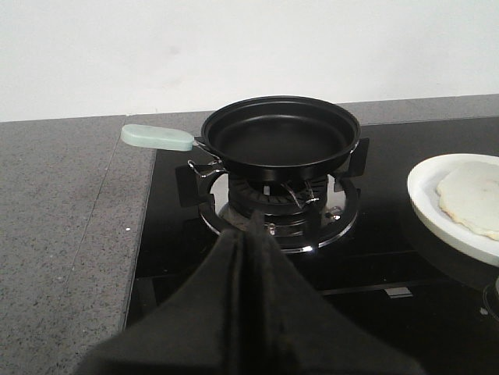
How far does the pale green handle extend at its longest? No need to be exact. 64 mm
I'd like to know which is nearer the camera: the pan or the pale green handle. the pale green handle
